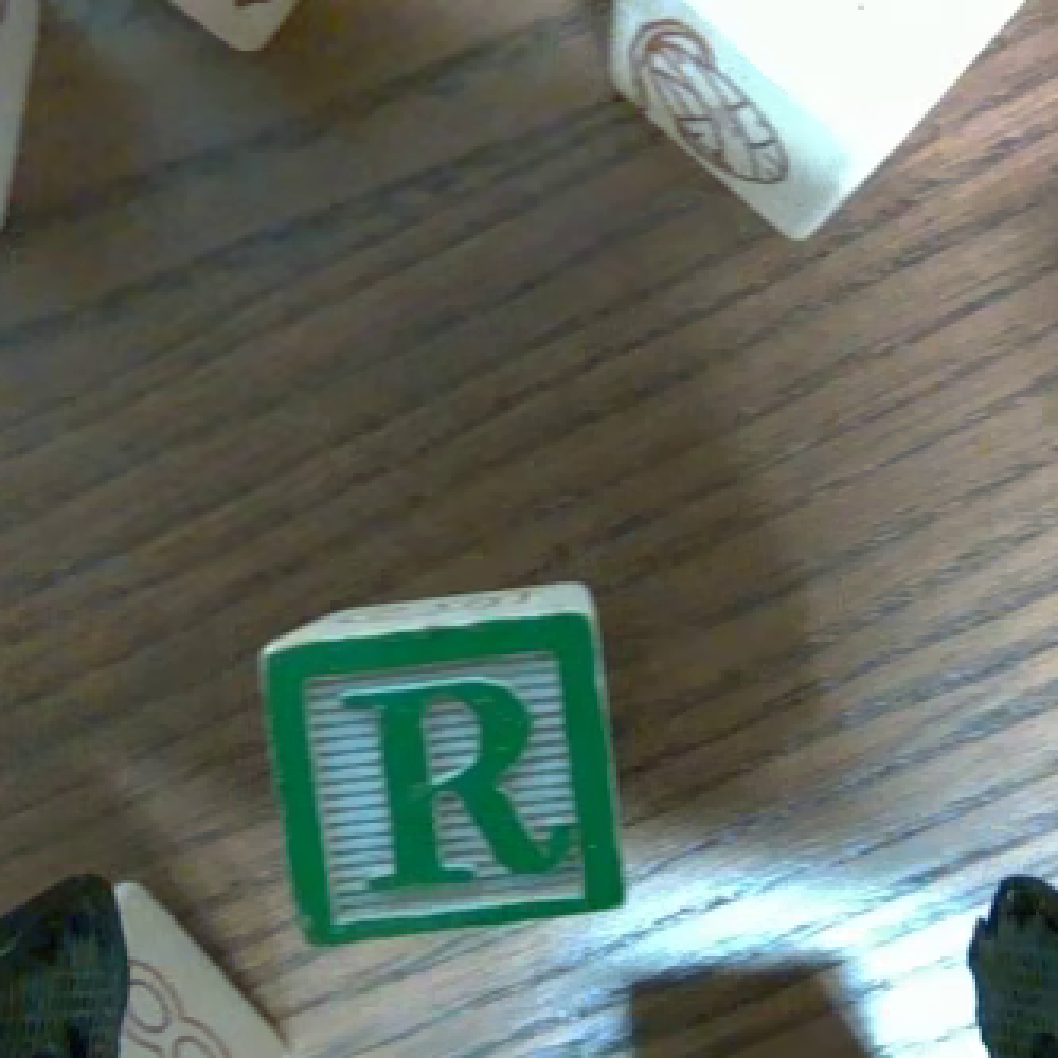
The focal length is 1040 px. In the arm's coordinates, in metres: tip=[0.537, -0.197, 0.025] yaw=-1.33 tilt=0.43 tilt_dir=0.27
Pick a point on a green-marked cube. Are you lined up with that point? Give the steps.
Green-marked cube: pixel (440, 719)
Spot straight below the gripper: (530, 938)
Gap right in the picture ≈ -0.007 m
Gap up in the picture ≈ 0.020 m
Picture right, in the arm's axes = (cos(yaw), sin(yaw)) = (cos(-1.33), sin(-1.33)) = (0.238, -0.971)
Picture up, in the arm's axes = (-sin(yaw), cos(yaw)) = (0.971, 0.238)
Move = gap right × picture right + gap up × picture up = -0.007 × (0.238, -0.971) + 0.020 × (0.971, 0.238) = (0.018, 0.012) m
Target = tip + move = (0.537, -0.197) + (0.018, 0.012) = (0.555, -0.185) m
Length of the move = √(0.018² + 0.012²) = 0.022 m
Lined up (within 0.02 m)? 0.022 ≥ 0.02, so no
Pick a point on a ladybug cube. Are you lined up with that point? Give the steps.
Ladybug cube: pixel (792, 90)
Spot straight below the gripper: (530, 938)
Gap right in the picture ≈ 0.022 m
Gap up in the picture ≈ 0.075 m
Picture right, in the arm's axes = (cos(yaw), sin(yaw)) = (cos(-1.33), sin(-1.33)) = (0.238, -0.971)
Picture up, in the arm's axes = (-sin(yaw), cos(yaw)) = (0.971, 0.238)
Move = gap right × picture right + gap up × picture up = 0.022 × (0.238, -0.971) + 0.075 × (0.971, 0.238) = (0.078, -0.004) m
Target = tip + move = (0.537, -0.197) + (0.078, -0.004) = (0.615, -0.201) m
Length of the move = √(0.078² + (-0.004)²) = 0.078 m
Lined up (within 0.02 m)? 0.078 ≥ 0.02, so no
